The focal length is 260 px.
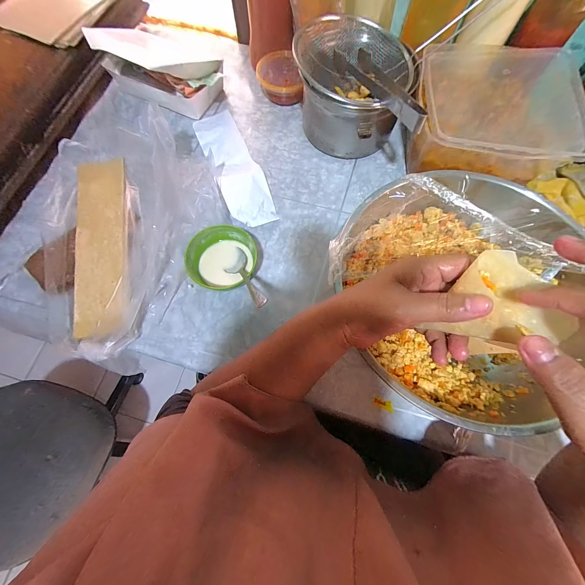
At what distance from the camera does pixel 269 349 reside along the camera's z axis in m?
0.263

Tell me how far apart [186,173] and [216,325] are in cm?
23.2

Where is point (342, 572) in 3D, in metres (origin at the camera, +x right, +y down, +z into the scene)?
(0.033, 0.184, 0.174)

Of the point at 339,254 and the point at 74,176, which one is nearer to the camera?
the point at 339,254

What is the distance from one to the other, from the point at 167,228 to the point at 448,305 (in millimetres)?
373

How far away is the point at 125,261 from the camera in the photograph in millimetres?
376

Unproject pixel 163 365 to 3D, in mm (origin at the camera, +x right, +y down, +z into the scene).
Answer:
(-549, 313, 1128)

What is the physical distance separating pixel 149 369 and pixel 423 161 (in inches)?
45.81

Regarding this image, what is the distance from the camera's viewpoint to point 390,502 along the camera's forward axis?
0.843ft

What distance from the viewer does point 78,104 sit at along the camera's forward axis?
44.5 cm

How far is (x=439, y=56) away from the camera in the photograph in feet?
1.299

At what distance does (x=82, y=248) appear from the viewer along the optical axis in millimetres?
386

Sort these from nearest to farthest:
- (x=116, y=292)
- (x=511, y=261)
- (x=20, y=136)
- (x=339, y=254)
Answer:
(x=511, y=261) < (x=339, y=254) < (x=116, y=292) < (x=20, y=136)

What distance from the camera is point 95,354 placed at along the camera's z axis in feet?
1.082

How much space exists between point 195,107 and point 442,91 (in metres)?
0.400

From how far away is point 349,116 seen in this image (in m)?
0.402

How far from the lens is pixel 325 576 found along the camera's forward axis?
0.169 m

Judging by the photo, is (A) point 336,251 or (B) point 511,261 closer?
(B) point 511,261

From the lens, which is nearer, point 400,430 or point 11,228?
point 400,430

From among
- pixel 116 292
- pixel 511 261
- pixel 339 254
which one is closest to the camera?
pixel 511 261

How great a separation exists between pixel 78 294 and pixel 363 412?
0.415m

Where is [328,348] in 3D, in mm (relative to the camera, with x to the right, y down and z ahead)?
(32, 50, 239)

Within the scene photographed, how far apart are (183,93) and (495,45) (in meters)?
0.487
